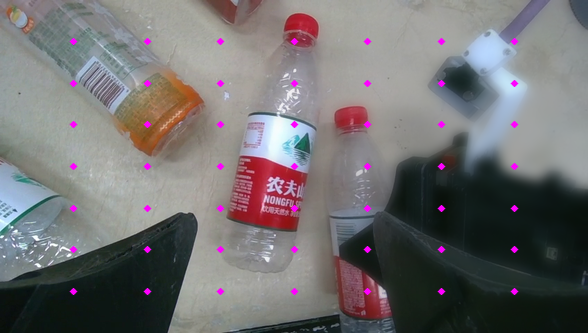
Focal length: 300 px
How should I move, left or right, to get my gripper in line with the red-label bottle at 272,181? Left.
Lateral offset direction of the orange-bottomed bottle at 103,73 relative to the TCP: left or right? Left.
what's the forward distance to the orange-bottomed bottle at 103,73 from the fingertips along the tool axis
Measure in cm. 10.6 centimetres.
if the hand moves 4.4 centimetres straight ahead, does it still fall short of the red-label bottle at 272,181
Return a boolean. True
